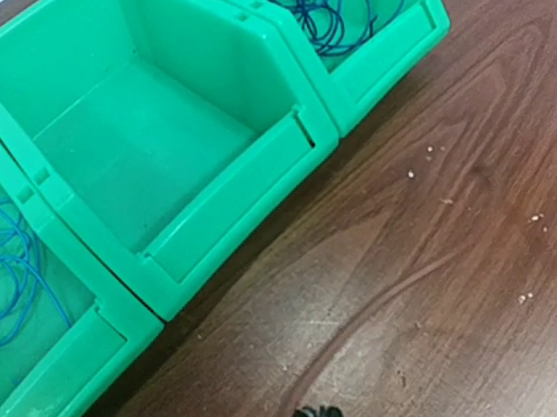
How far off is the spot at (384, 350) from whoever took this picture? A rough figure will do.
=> 19 cm
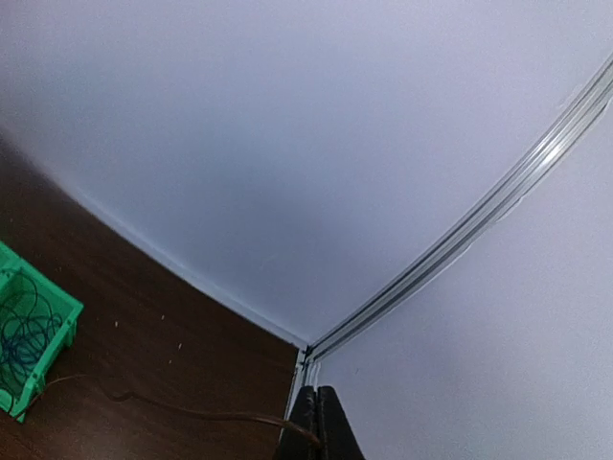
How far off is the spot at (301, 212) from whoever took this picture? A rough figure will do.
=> 52 cm
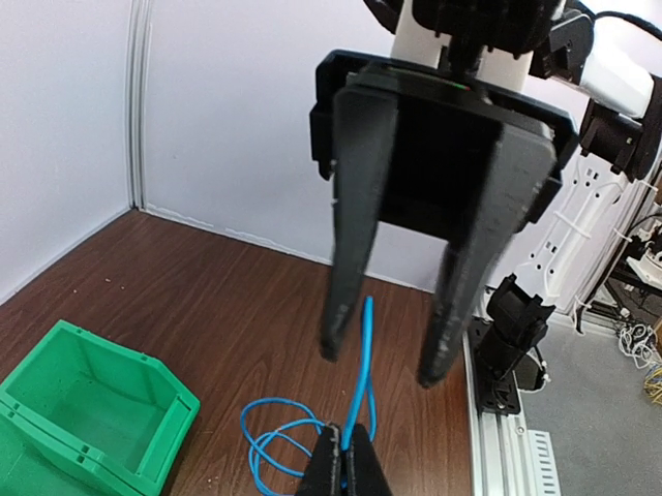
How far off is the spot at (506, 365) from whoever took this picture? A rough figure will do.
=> 44 cm
